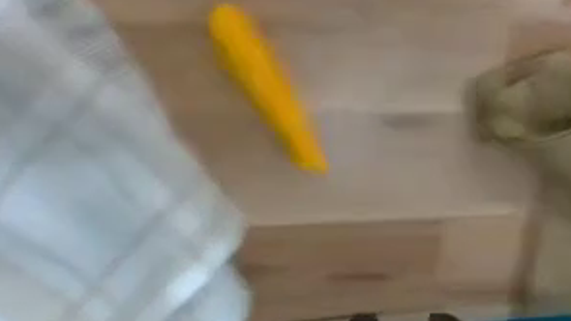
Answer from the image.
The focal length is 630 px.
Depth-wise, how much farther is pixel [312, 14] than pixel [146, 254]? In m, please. 0.032 m
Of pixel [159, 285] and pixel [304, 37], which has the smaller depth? pixel [159, 285]
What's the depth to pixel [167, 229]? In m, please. 0.194 m
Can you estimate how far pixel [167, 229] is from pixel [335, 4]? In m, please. 0.100 m
